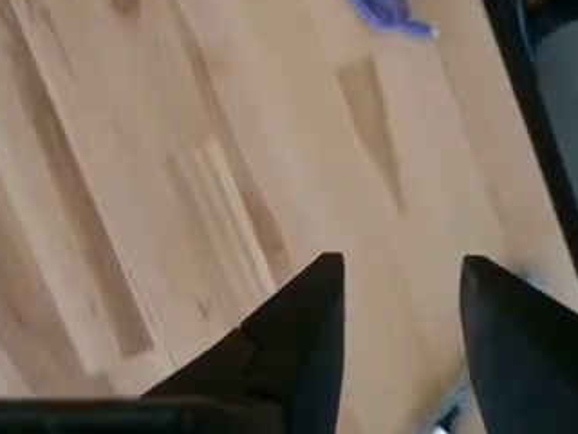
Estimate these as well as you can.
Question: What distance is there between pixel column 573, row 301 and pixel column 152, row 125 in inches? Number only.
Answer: 13.8

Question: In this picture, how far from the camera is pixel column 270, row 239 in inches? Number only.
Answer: 16.2

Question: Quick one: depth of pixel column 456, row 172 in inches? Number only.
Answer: 17.1

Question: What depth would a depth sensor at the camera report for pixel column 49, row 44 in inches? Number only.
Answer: 15.1

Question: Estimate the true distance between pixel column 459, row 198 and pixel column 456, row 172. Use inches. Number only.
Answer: 0.8

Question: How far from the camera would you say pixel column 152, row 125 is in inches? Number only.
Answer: 15.6

